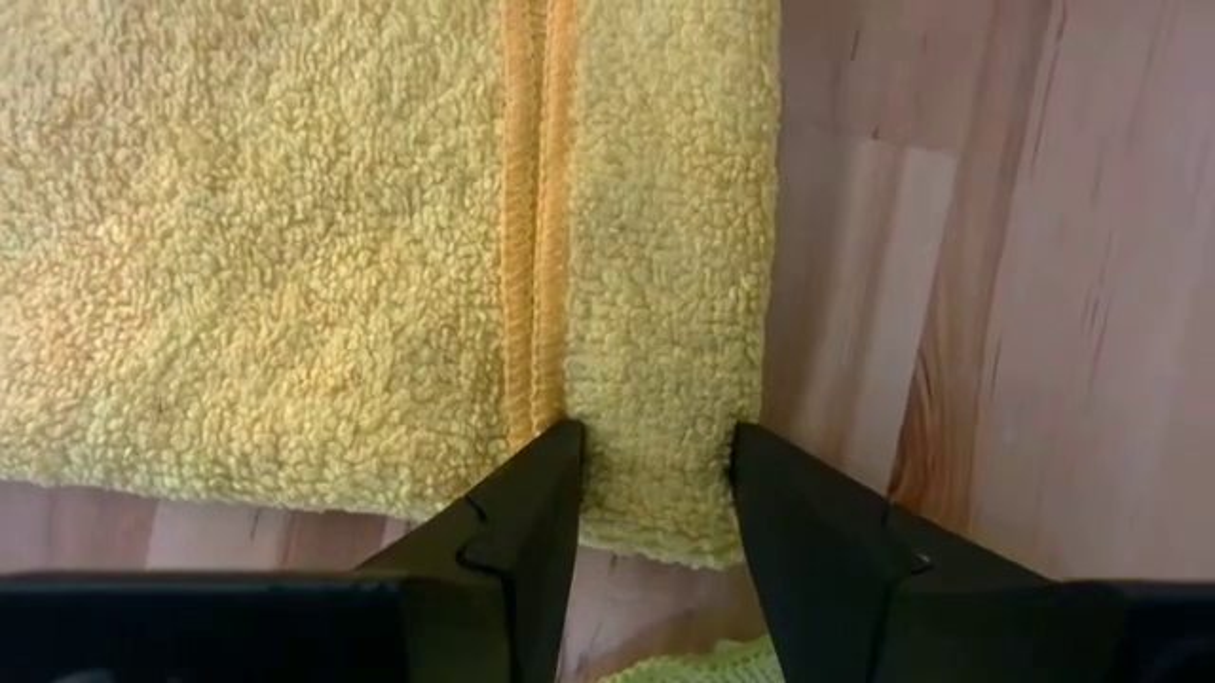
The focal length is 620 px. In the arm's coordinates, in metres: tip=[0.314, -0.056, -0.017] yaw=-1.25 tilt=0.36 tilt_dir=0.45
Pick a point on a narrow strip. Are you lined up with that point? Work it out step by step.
Narrow strip: at (654, 247)
Spot straight below the gripper: (669, 454)
Gap right in the image ~ -0.003 m
Gap up in the image ~ 0.036 m
Image right, in the arm's axes = (cos(yaw), sin(yaw)) = (cos(-1.25), sin(-1.25)) = (0.315, -0.949)
Image up, in the arm's axes = (-sin(yaw), cos(yaw)) = (0.949, 0.315)
Move = gap right * image right + gap up * image up = -0.003 * (0.315, -0.949) + 0.036 * (0.949, 0.315) = (0.033, 0.014) m
Target = tip + move = (0.314, -0.056) + (0.033, 0.014) = (0.347, -0.042) m
Length of the move = sqrt(0.033**2 + 0.014**2) = 0.036 m
Lined up (within 0.02 m)? 0.036 >= 0.02, so no
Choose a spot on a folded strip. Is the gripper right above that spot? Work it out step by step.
Folded strip: at (654, 410)
Spot straight below the gripper: (669, 454)
Gap right in the image ~ -0.003 m
Gap up in the image ~ 0.008 m
Image right, in the arm's axes = (cos(yaw), sin(yaw)) = (cos(-1.25), sin(-1.25)) = (0.315, -0.949)
Image up, in the arm's axes = (-sin(yaw), cos(yaw)) = (0.949, 0.315)
Move = gap right * image right + gap up * image up = -0.003 * (0.315, -0.949) + 0.008 * (0.949, 0.315) = (0.007, 0.005) m
Target = tip + move = (0.314, -0.056) + (0.007, 0.005) = (0.321, -0.051) m
Length of the move = sqrt(0.007**2 + 0.005**2) = 0.009 m
Lined up (within 0.02 m)? 0.009 < 0.02, so yes
